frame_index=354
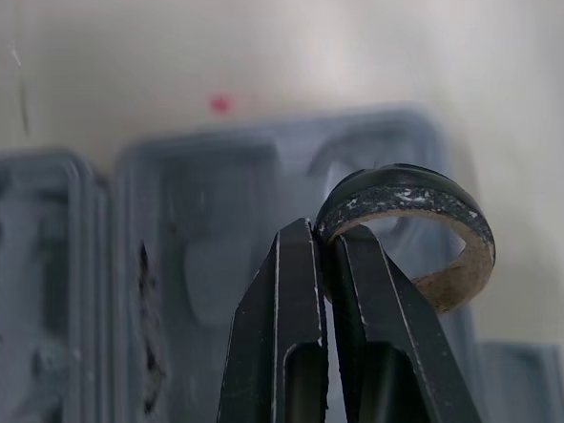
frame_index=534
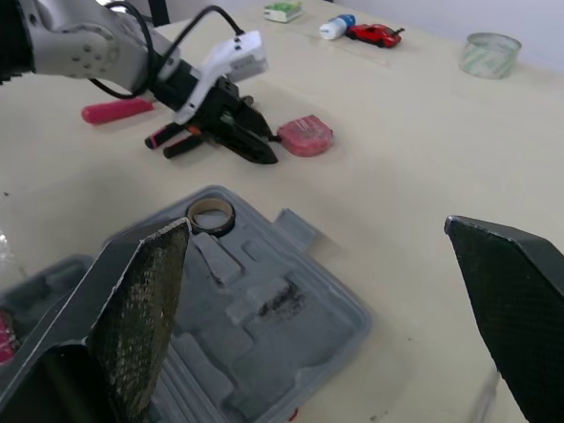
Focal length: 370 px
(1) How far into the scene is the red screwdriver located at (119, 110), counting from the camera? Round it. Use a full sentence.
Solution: In this image, the depth of the red screwdriver located at (119, 110) is roughly 47 cm.
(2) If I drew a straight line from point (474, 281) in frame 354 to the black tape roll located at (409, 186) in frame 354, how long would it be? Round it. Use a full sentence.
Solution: The direct distance between point (474, 281) in frame 354 and the black tape roll located at (409, 186) in frame 354 works out to 3 cm.
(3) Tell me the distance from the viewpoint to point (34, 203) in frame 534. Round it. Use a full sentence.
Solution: The photo places point (34, 203) in frame 534 at a depth of 38 cm.
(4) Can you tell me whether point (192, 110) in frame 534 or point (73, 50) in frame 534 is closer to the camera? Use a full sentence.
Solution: Between point (192, 110) in frame 534 and point (73, 50) in frame 534, the one more in the foreground is point (73, 50) in frame 534.
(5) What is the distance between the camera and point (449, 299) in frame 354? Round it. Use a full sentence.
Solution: From the lens, point (449, 299) in frame 354 is about 9 cm away.
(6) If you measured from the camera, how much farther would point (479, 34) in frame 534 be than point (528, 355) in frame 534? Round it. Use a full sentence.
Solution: The offset in depth of point (479, 34) in frame 534 relative to point (528, 355) in frame 534 is 55 cm.
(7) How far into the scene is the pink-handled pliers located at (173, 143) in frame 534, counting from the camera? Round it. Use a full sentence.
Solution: The z-distance from the camera to the pink-handled pliers located at (173, 143) in frame 534 is 42 cm.
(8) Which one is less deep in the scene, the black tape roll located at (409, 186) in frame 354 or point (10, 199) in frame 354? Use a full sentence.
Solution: Between the black tape roll located at (409, 186) in frame 354 and point (10, 199) in frame 354, the one closer to the camera is the black tape roll located at (409, 186) in frame 354.
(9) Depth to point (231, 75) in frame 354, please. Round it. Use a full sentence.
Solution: The distance from the camera to point (231, 75) in frame 354 is 16 cm.
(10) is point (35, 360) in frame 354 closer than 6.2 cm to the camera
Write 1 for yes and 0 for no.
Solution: 0
